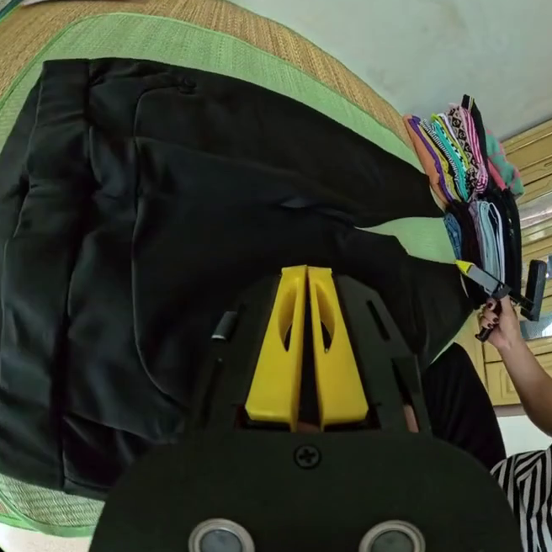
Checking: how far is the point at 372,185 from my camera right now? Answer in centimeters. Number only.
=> 43.0
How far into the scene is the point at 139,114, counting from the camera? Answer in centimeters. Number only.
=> 19.8
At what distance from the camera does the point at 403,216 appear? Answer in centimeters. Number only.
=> 48.2
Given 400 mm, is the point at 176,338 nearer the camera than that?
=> Yes
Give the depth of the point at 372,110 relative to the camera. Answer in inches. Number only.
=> 24.8
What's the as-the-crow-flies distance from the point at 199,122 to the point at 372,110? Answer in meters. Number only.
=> 0.667
